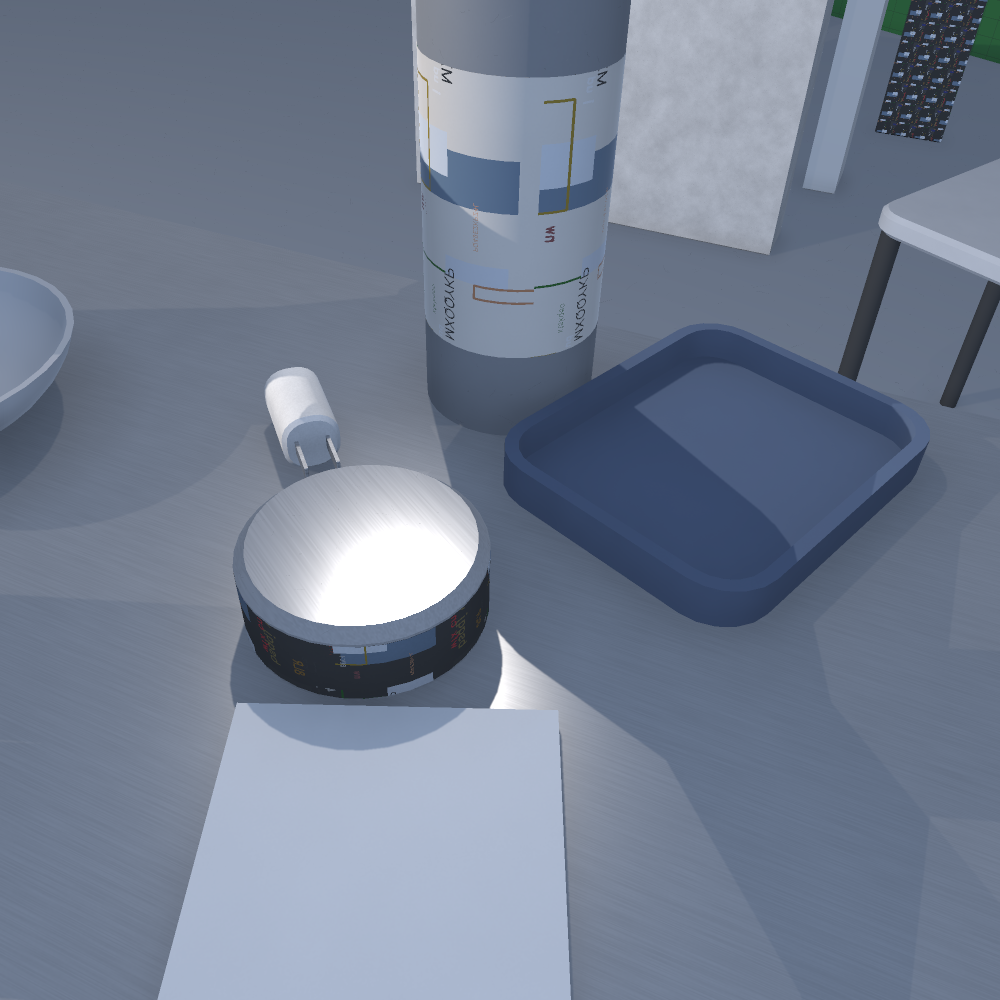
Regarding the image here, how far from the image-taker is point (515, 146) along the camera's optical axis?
1.092ft

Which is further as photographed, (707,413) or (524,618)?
(707,413)

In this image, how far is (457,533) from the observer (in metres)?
0.317

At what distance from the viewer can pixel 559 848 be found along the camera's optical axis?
26.4 cm

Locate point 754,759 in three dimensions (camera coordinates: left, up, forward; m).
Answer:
(-0.079, -0.080, 0.295)

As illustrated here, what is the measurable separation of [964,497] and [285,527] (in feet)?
0.899

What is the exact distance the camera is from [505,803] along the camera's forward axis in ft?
0.898

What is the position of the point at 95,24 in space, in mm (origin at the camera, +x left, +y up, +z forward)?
(1426, 1676, 3350)

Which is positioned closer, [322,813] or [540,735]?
[322,813]

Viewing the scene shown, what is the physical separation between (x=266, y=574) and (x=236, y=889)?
9.3 cm

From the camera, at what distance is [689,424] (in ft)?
1.380

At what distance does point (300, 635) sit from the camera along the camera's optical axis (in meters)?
0.287

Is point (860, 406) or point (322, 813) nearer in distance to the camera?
point (322, 813)

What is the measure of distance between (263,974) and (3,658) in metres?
0.149

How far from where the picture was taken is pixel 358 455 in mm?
403

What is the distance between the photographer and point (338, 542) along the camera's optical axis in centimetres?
31.2

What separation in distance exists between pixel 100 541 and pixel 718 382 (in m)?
0.277
